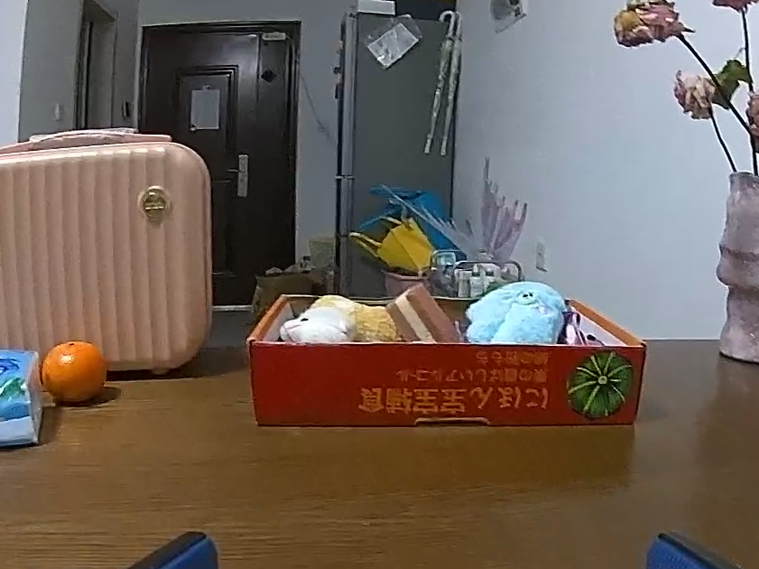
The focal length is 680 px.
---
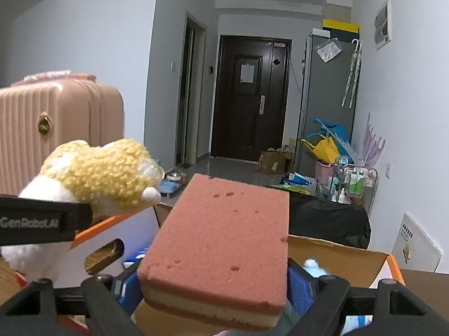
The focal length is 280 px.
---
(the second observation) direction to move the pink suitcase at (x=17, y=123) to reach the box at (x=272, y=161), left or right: right
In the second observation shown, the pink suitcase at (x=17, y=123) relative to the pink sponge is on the left.
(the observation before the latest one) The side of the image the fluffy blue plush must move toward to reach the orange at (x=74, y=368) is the left.
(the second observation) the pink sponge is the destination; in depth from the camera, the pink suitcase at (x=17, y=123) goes closer
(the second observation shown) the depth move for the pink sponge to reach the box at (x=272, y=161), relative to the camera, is farther
